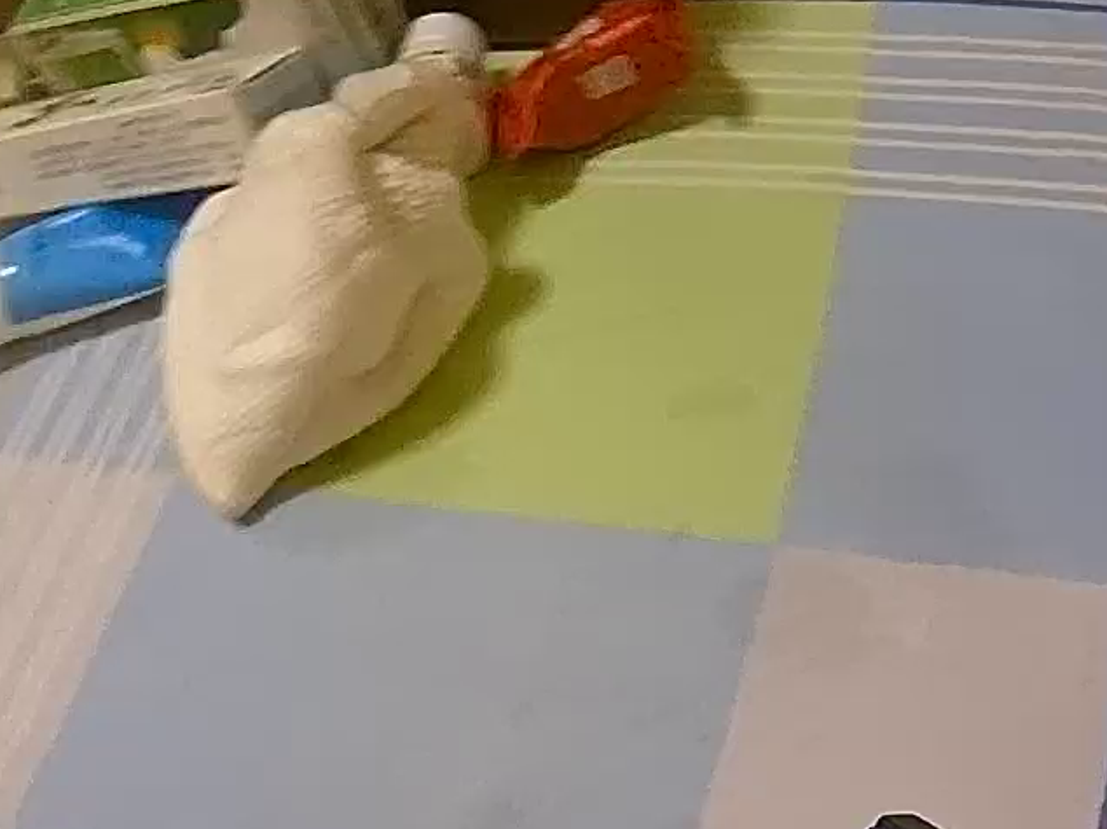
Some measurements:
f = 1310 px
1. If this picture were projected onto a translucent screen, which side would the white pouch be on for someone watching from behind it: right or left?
right
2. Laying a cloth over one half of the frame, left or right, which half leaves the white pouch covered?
left
